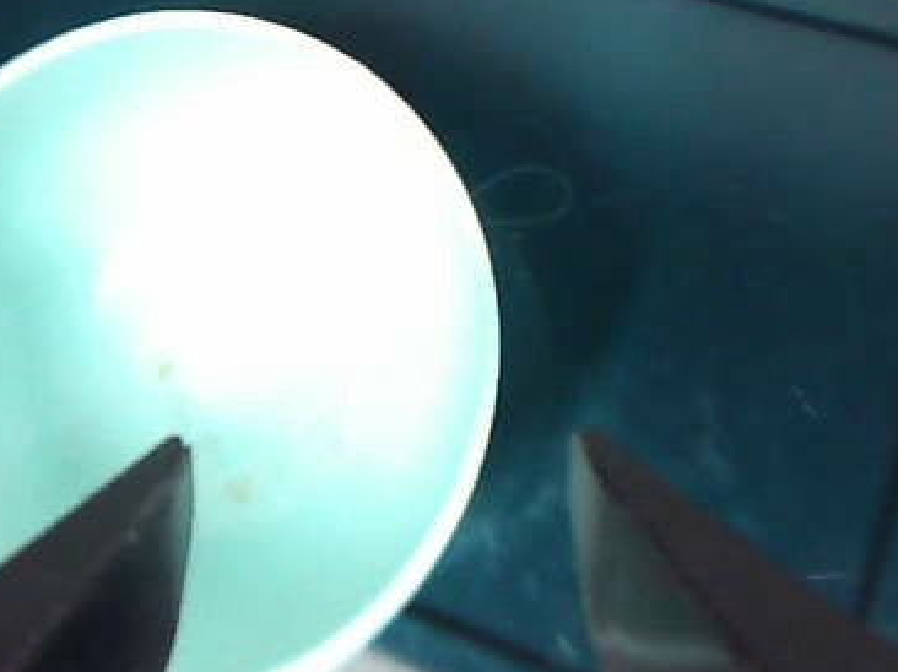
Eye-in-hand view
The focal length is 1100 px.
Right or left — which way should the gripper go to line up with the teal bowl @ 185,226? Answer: Left.
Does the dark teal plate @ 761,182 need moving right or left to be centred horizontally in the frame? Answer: Left.
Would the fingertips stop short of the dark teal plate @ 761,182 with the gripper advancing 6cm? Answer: Yep.
